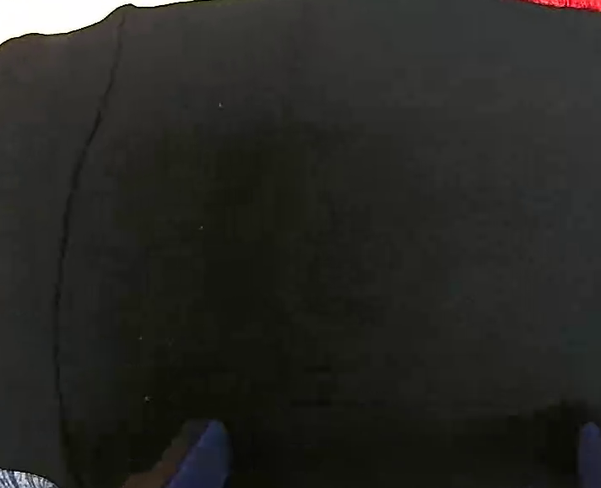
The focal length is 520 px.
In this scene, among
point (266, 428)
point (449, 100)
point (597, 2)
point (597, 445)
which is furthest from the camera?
point (597, 2)

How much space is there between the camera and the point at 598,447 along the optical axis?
8.6 centimetres

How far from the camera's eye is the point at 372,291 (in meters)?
0.12

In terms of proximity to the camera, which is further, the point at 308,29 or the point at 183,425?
the point at 308,29

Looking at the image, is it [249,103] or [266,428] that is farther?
[249,103]

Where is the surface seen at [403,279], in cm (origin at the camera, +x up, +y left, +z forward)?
(-0.8, -2.4, 12.1)

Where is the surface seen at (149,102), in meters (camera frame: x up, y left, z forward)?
(0.041, 0.045, 0.146)

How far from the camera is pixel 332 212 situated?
0.421 feet

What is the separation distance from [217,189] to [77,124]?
0.05 metres

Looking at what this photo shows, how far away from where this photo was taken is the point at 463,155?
0.13 metres

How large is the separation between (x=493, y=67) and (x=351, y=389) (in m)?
0.10

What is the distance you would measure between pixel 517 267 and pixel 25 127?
0.15 metres

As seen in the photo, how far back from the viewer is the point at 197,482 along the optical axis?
0.09 m

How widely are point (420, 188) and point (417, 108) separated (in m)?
0.03

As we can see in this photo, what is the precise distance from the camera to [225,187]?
0.437ft

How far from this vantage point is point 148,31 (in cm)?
15.8

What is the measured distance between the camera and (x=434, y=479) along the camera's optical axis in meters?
0.11

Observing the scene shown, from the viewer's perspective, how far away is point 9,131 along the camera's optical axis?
0.15 meters

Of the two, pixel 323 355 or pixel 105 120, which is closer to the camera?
pixel 323 355

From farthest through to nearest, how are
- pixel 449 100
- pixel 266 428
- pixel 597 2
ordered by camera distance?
1. pixel 597 2
2. pixel 449 100
3. pixel 266 428

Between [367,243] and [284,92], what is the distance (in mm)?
51

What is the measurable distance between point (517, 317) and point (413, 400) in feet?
0.10

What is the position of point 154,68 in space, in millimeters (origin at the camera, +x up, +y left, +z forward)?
(53, 46, 151)
